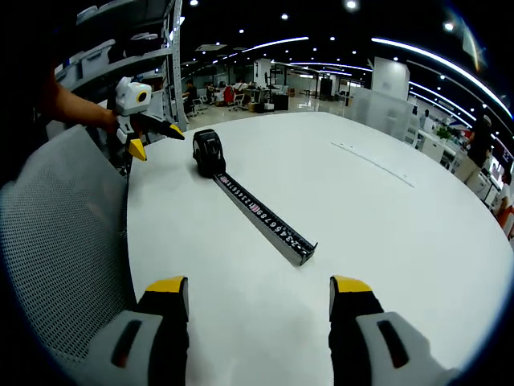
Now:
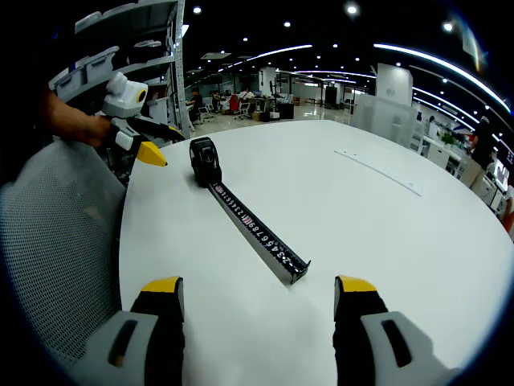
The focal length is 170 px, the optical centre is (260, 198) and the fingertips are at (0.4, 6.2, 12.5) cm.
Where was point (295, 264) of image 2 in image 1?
[303, 247]
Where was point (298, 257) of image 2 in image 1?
[305, 240]
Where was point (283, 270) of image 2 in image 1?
[292, 252]
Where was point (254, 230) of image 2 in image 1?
[263, 217]
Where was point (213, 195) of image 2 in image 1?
[218, 185]
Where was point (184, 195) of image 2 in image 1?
[188, 186]
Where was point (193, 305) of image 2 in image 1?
[197, 298]
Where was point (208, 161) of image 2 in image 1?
[213, 152]
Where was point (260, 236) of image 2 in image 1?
[269, 222]
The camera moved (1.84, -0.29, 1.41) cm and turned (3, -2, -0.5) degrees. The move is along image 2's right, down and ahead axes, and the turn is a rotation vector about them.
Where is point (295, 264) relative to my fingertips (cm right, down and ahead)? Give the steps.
Same point in image 1: (303, 247)
Lens distortion: small
Corrected for the turn = (303, 247) rotated by (-3, 2, 0.5) degrees = (310, 258)
Parallax in x = 310 - 295 = 15 px
Pixels from centre = 310 - 260 = 50 px
Depth = (focal length · move right - pixels from centre · move ahead) / parallax = (170 · 1.84 - 50 · 1.41) / 15 = (312.8 - 70.5) / 15 = 242.3 / 15 = 16.2 cm
Right of the camera ≈ 3.5 cm
Down from the camera ≈ 6.7 cm
Offset = (right, down, depth) - fingertips = (3.5, 6.7, 16.2) - (0.4, 6.2, 12.5) = (3.1, 0.5, 3.7) cm
Between the fingers? no
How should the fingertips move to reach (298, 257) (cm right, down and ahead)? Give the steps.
Same point in image 1: (305, 240)
Lens distortion: small
Corrected for the turn = (305, 240) rotated by (-3, 2, 0.5) degrees = (312, 250)
Parallax in x = 312 - 298 = 14 px
Pixels from centre = 312 - 260 = 52 px
Depth = (focal length · move right - pixels from centre · move ahead) / parallax = (170 · 1.84 - 52 · 1.41) / 14 = (312.8 - 73.32) / 14 = 239.48 / 14 = 17.1 cm
Right of the camera ≈ 4.0 cm
Down from the camera ≈ 6.3 cm
Offset = (right, down, depth) - fingertips = (4.0, 6.3, 17.1) - (0.4, 6.2, 12.5) = (3.6, 0.1, 4.6) cm
Between the fingers? no
